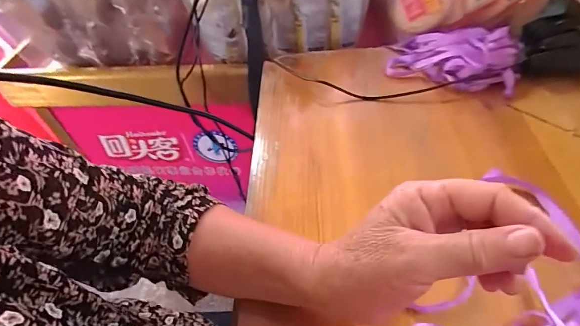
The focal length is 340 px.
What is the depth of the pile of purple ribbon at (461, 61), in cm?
44.1
